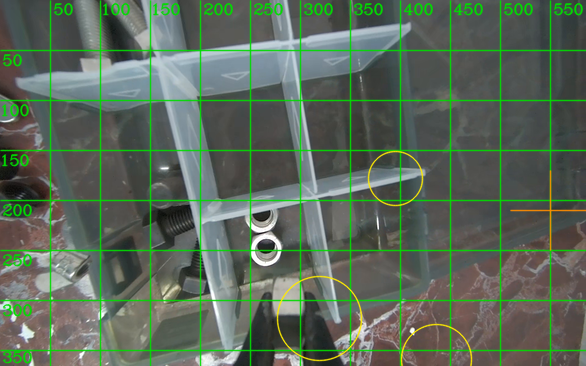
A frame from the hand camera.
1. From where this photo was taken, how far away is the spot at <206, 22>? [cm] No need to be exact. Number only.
15
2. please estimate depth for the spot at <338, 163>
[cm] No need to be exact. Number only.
17
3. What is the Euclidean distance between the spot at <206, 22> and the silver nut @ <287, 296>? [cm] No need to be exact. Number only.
17
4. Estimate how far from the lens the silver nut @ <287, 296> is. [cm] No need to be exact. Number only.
8
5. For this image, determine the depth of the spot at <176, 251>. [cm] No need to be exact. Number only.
16
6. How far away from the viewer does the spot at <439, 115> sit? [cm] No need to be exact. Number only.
18
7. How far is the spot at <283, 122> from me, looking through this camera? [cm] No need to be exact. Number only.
16
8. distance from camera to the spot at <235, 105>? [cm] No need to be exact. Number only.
15
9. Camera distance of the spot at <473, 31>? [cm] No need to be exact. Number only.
17
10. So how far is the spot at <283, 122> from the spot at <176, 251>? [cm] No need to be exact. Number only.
12
